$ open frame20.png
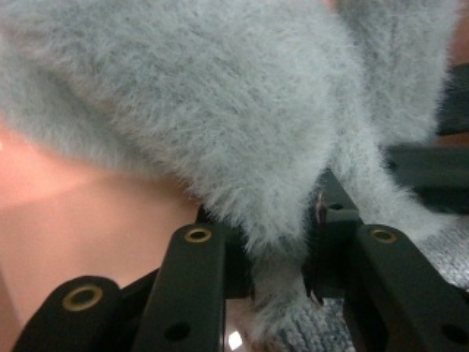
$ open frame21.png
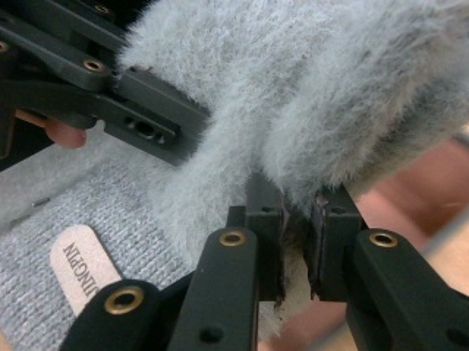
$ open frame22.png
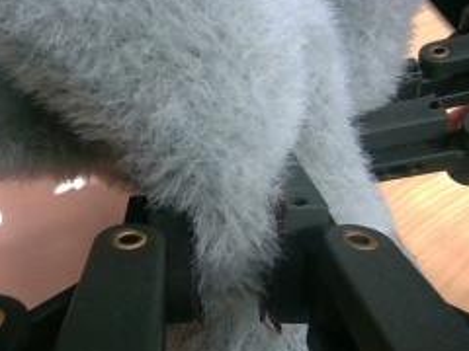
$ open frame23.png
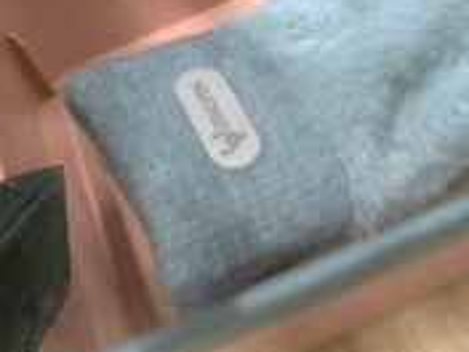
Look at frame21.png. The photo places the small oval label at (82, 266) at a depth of 30 centimetres.
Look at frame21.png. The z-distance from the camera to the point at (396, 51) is 7 centimetres.
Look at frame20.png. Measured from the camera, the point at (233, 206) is 8 centimetres away.
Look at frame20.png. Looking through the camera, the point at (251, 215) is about 8 centimetres away.
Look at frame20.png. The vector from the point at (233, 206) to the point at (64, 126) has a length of 6 centimetres.
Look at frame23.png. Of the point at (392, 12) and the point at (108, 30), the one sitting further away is the point at (108, 30).
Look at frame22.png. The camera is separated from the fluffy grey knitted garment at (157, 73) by 7 centimetres.
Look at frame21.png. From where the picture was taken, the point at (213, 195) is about 10 centimetres away.
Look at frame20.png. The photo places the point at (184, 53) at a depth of 8 centimetres.
